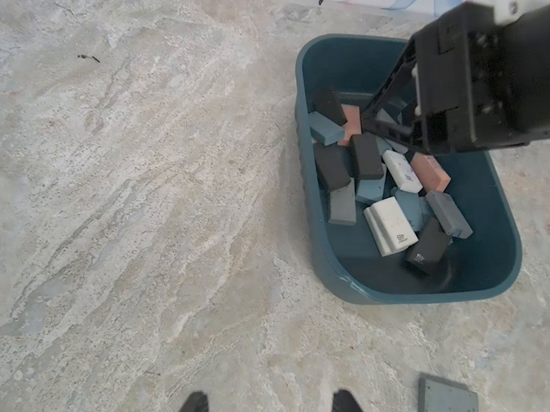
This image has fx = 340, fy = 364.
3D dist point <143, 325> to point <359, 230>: 19.9 centimeters
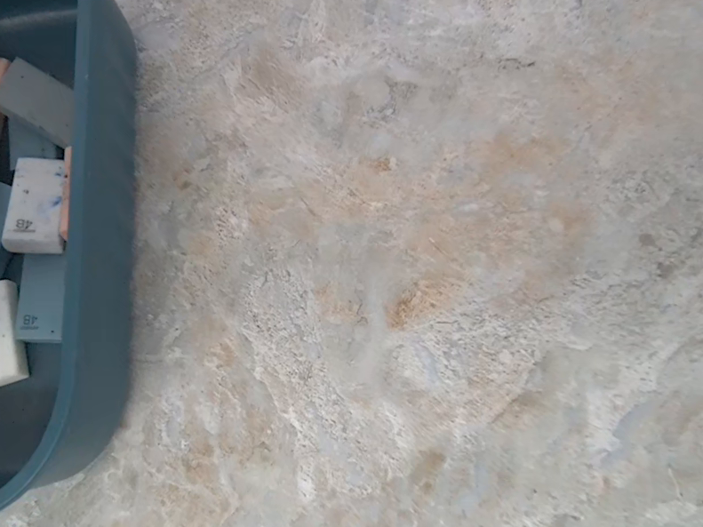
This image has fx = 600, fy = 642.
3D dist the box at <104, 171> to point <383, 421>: 14.8 centimeters
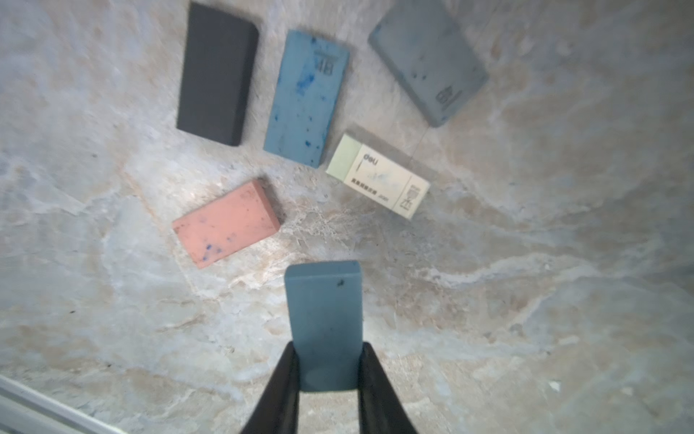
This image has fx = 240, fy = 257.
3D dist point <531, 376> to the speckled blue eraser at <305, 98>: 18.8 centimeters
